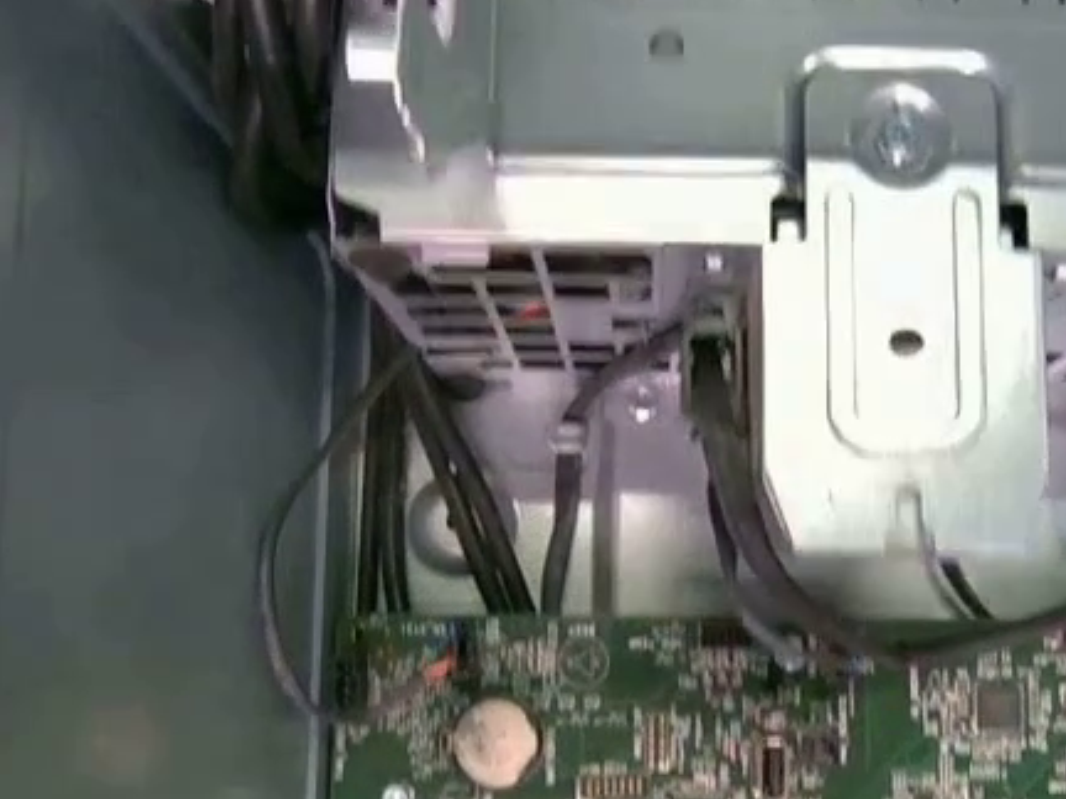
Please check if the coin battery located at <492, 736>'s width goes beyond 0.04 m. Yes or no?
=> No
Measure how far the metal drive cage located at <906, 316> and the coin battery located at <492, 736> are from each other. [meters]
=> About 0.134 m
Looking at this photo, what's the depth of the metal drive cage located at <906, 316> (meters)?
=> About 0.164 m
